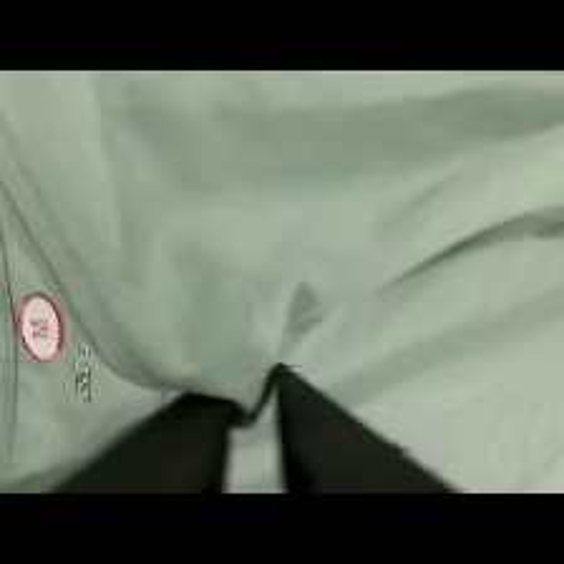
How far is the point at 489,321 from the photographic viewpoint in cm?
32.0

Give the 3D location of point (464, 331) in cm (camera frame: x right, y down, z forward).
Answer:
(10.5, 2.0, 31.4)

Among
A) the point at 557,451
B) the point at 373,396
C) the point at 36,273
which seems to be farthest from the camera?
the point at 557,451

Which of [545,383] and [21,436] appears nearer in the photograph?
[21,436]

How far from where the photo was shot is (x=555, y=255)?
32.4 centimetres

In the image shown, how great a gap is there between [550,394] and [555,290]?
68mm

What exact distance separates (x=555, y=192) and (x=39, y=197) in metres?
0.248

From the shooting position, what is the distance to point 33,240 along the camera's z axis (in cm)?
20.4

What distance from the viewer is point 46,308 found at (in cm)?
21.2

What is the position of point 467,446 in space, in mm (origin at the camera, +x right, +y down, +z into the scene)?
(116, 88, 342)

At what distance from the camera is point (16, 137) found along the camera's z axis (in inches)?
7.51

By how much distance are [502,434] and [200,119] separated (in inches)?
10.03

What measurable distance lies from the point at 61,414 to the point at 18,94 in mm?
113

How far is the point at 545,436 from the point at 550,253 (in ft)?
0.396

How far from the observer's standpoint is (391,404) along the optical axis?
1.010 ft

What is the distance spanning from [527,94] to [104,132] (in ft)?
0.661

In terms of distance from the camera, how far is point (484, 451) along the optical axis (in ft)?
1.149

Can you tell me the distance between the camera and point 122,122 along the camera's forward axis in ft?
0.684

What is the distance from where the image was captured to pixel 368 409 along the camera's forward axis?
30.2 centimetres

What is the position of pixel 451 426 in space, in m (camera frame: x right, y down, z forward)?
(0.104, 0.074, 0.332)

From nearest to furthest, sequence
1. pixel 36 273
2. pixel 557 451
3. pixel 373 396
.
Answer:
pixel 36 273 → pixel 373 396 → pixel 557 451

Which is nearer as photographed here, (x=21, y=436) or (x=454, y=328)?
(x=21, y=436)
